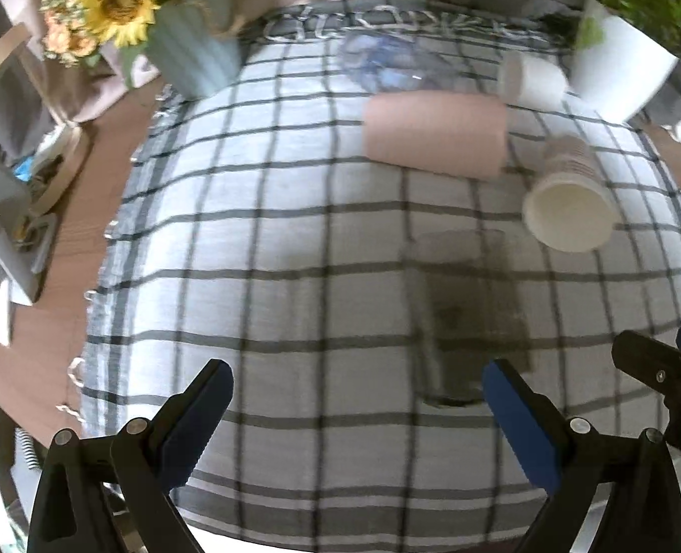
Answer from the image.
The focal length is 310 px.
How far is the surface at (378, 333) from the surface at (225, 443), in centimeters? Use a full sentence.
Measured point to point, the surface at (378, 333) and the surface at (225, 443) are 13.8 centimeters apart.
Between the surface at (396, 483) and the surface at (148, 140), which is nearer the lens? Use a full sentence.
Between the surface at (396, 483) and the surface at (148, 140), the nearer to the camera turns out to be the surface at (396, 483).
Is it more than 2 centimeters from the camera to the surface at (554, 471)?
yep
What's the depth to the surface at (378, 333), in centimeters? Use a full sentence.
From the viewpoint of this photo, the surface at (378, 333) is 20.4 centimeters away.
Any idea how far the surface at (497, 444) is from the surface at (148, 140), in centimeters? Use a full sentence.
Taking depth into account, the surface at (497, 444) and the surface at (148, 140) are 49.0 centimeters apart.
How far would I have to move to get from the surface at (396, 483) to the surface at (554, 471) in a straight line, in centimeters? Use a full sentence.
The straight-line distance between the surface at (396, 483) and the surface at (554, 471) is 14.7 centimeters.
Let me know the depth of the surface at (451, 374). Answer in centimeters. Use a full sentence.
The distance between the lens and the surface at (451, 374) is 18.8 centimeters.
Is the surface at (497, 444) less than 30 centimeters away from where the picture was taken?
yep
